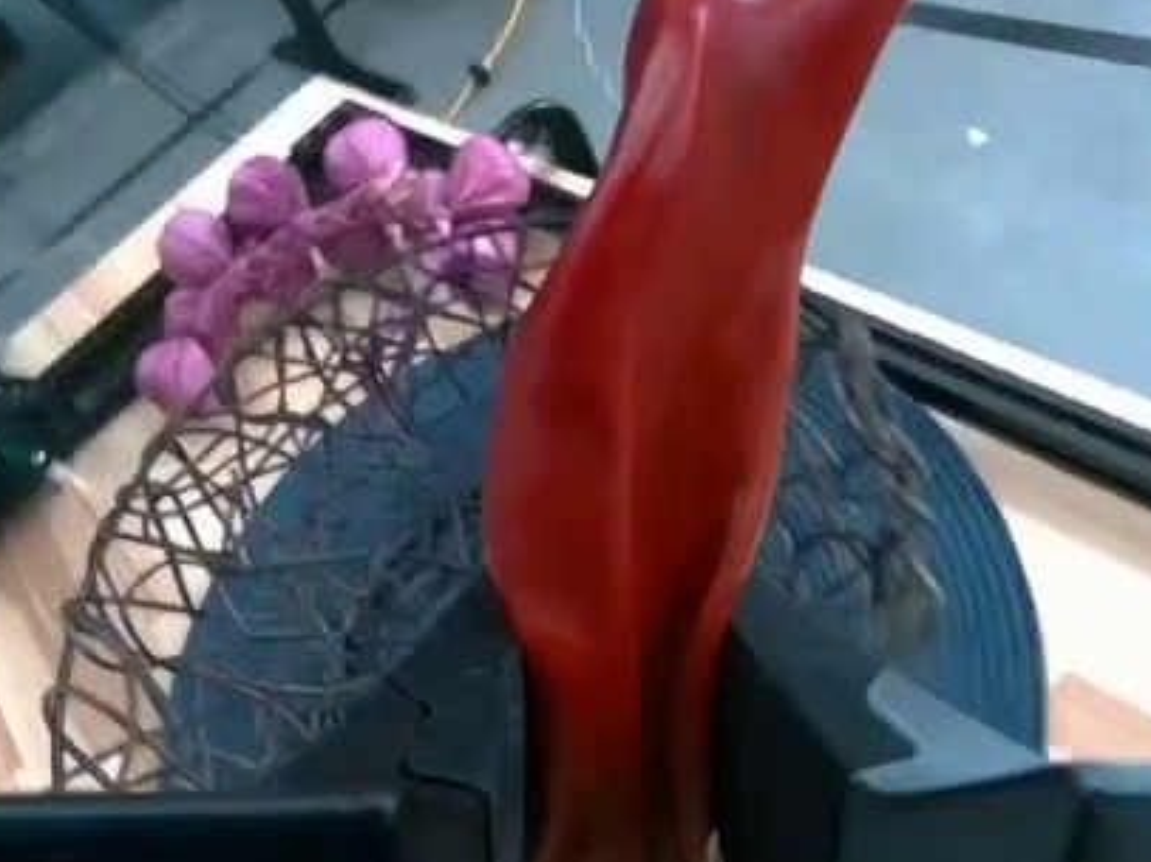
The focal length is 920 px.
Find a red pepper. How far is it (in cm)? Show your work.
Location: (633, 466)
Edges: (504, 388), (781, 449)
Size in pixels = sqrt((781 - 504)^2 + (449 - 388)^2) = 284 px
True size ≈ 2.6 cm
Distance = focal length * true size / size in pixels = 920 * 2.6 / 284 = 8.4 cm
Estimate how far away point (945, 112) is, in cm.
173.1
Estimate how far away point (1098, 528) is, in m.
0.339
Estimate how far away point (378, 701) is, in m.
0.070
